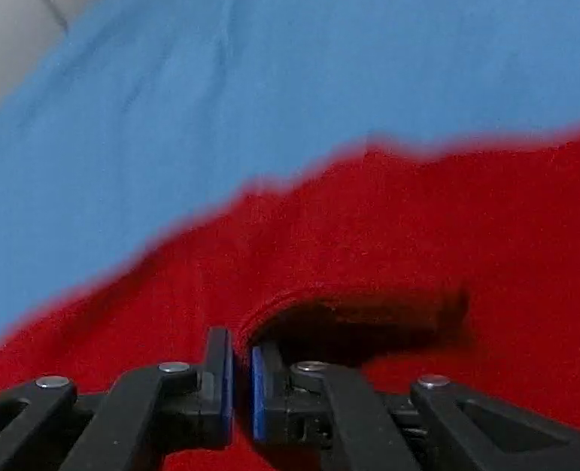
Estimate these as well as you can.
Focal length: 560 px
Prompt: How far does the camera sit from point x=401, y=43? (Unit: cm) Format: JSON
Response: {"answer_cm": 37.9}

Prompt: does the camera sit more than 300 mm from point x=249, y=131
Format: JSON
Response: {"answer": true}

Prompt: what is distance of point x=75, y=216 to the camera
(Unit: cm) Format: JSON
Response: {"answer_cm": 40.6}

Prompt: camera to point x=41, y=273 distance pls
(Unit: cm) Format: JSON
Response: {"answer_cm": 36.1}

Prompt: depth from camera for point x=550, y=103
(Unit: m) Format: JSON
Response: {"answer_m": 0.258}

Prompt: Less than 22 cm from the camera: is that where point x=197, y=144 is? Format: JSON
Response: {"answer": false}

